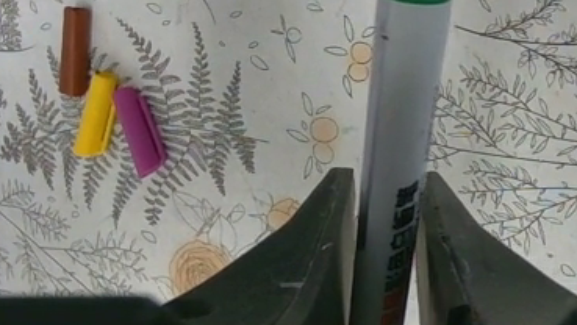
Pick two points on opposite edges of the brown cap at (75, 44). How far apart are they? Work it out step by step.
True size ≈ 4.1 cm
Opposite edges: (74, 96), (76, 8)
Size in pixels = √((76 − 74)² + (96 − 8)²) = 88 px
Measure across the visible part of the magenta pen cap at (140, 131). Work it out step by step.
True size ≈ 4.0 cm
Opposite edges: (126, 87), (154, 170)
Size in pixels = √((154 − 126)² + (170 − 87)²) = 88 px
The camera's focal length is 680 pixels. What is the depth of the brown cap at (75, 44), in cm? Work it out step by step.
Distance from the camera = focal length × true size ÷ size in pixels = 680 × 4.1 ÷ 88 = 31.7 cm
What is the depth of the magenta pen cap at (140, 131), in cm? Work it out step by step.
Distance from the camera = focal length × true size ÷ size in pixels = 680 × 4.0 ÷ 88 = 30.9 cm
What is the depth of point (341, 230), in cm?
11.2
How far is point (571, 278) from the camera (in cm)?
25.5
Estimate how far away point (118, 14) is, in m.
0.315
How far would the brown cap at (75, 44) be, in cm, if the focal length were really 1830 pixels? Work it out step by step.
Distance from the camera = focal length × true size ÷ size in pixels = 1830 × 4.1 ÷ 88 = 85.3 cm
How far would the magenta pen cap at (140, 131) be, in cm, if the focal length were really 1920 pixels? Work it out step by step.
Distance from the camera = focal length × true size ÷ size in pixels = 1920 × 4.0 ÷ 88 = 87.3 cm
